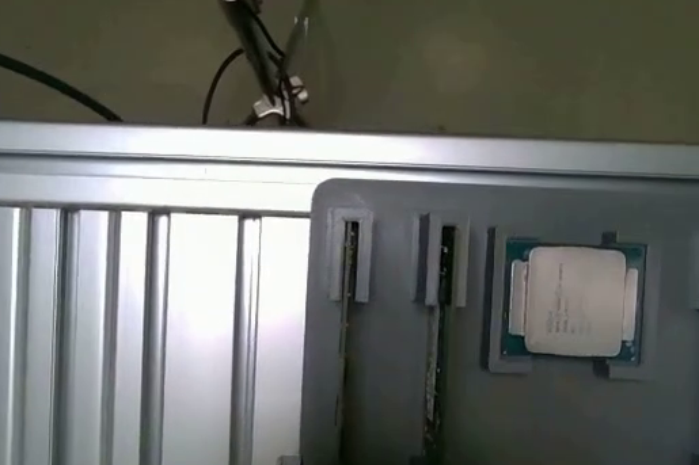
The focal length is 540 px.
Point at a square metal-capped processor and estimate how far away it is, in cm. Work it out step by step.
Location: (570, 296)
Opposite edges: (504, 296), (639, 303)
Apparent size = sqrt((639 - 504)^2 + (303 - 296)^2) = 135 px
Real size: about 5.2 cm
Depth = focal length * real size / apparent size = 540 * 5.2 / 135 = 20.8 cm
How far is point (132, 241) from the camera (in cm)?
23.4
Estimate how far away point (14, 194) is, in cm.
23.3
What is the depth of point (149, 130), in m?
0.232
